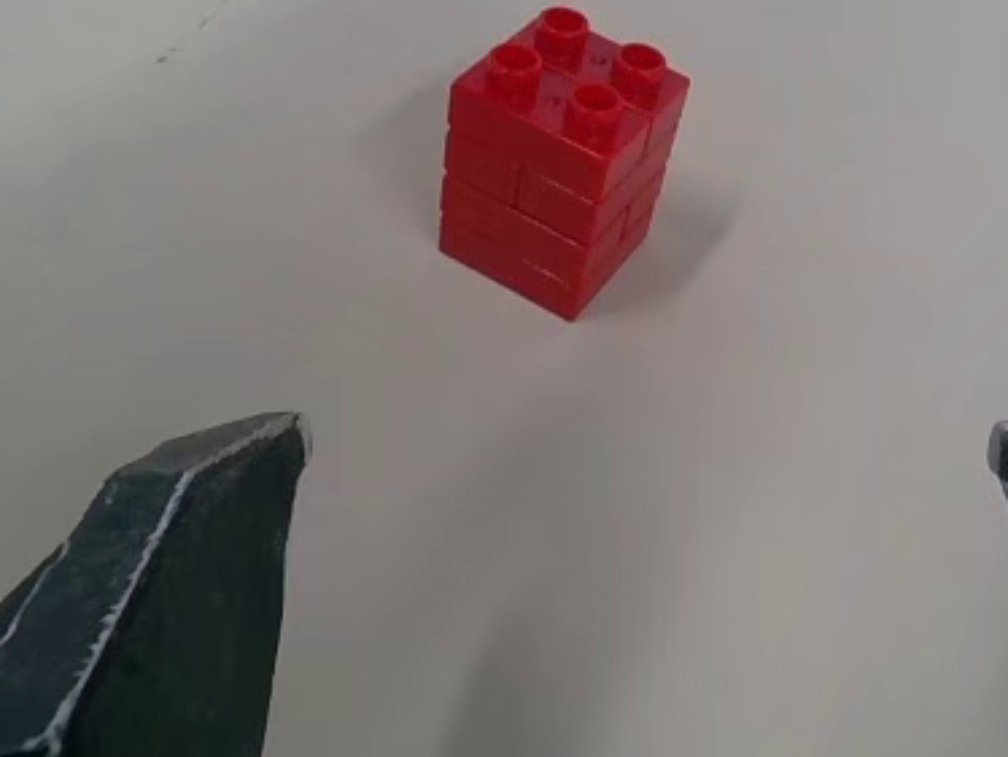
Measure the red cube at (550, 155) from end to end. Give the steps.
Actual size ≈ 4.6 cm
Endpoints: (490, 276), (608, 40)
Size in the image = √((608 − 490)² + (276 − 40)²) = 264 px
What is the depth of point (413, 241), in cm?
19.7
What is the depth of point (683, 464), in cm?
17.0
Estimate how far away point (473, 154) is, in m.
0.180
